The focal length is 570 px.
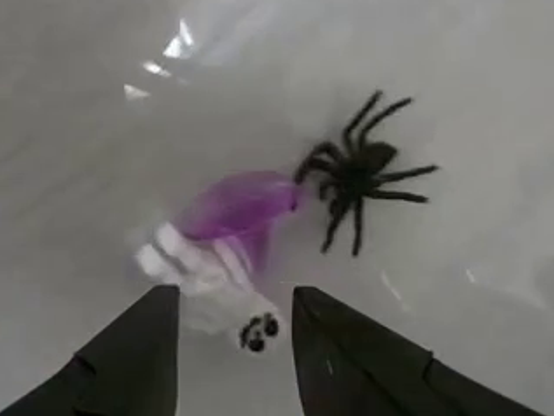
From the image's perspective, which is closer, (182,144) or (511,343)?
(182,144)

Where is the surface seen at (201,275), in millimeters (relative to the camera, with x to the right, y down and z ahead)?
(-15, 14, 114)

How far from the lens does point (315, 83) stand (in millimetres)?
115

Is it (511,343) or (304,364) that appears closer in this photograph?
(304,364)

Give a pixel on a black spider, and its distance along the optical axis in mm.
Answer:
[364,180], 125 mm

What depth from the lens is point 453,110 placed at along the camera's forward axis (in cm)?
13.1

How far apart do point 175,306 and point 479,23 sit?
87 mm

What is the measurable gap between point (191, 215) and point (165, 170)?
1.1 cm

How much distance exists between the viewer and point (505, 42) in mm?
131

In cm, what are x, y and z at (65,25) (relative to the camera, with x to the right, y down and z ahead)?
(-3.6, -3.1, 9.3)

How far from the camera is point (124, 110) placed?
0.332 ft

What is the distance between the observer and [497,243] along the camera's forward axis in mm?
149

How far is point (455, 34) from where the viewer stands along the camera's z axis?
0.125 meters

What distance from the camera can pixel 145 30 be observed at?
99 millimetres

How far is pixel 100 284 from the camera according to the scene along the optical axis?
109 mm

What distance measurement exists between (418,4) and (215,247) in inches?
2.50

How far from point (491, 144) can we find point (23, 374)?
0.115m
